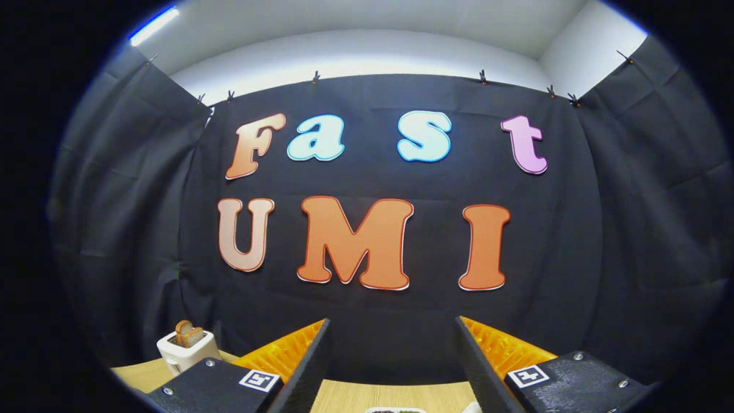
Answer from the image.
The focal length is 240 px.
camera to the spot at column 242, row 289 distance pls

about 752 millimetres

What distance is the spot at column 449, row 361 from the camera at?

about 551 millimetres

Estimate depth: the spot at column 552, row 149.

about 660 millimetres

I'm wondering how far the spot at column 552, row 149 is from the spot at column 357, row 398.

about 1128 millimetres

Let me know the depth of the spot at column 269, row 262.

about 741 millimetres

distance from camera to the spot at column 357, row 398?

about 426 millimetres

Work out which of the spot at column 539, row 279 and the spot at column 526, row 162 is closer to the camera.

the spot at column 539, row 279

